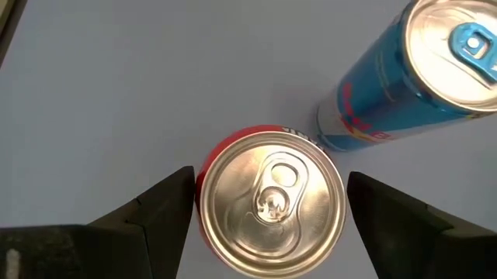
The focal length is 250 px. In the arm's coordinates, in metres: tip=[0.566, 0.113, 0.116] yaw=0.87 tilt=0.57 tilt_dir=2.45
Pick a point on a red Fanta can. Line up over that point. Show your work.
Red Fanta can: pixel (269, 199)
Going straight down, the gripper lands at: (274, 183)
Offset right in the image: about -0.003 m
Offset up in the image: about -0.007 m
Image right, in the arm's axes = (cos(yaw), sin(yaw)) = (cos(0.87), sin(0.87)) = (0.645, 0.764)
Image up, in the arm's axes = (-sin(yaw), cos(yaw)) = (-0.764, 0.645)
Move = offset right * image right + offset up * image up = -0.003 * (0.645, 0.764) + (-0.007) * (-0.764, 0.645) = (0.003, -0.007) m
Target = tip + move = (0.566, 0.113) + (0.003, -0.007) = (0.569, 0.106) m
Distance to move = sqrt(0.003^2 + (-0.007)^2) = 0.008 m
Already lined up (within 0.02 m)? 0.008 < 0.02, so yes
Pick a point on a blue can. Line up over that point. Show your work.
Blue can: pixel (423, 66)
Going straight down, the gripper lands at: (274, 183)
Offset right in the image: about 0.057 m
Offset up in the image: about 0.044 m
Image right, in the arm's axes = (cos(yaw), sin(yaw)) = (cos(0.87), sin(0.87)) = (0.645, 0.764)
Image up, in the arm's axes = (-sin(yaw), cos(yaw)) = (-0.764, 0.645)
Move = offset right * image right + offset up * image up = 0.057 * (0.645, 0.764) + 0.044 * (-0.764, 0.645) = (0.003, 0.072) m
Target = tip + move = (0.566, 0.113) + (0.003, 0.072) = (0.569, 0.185) m
Distance to move = sqrt(0.003^2 + 0.072^2) = 0.072 m
Already lined up (within 0.02 m)? 0.072 >= 0.02, so no
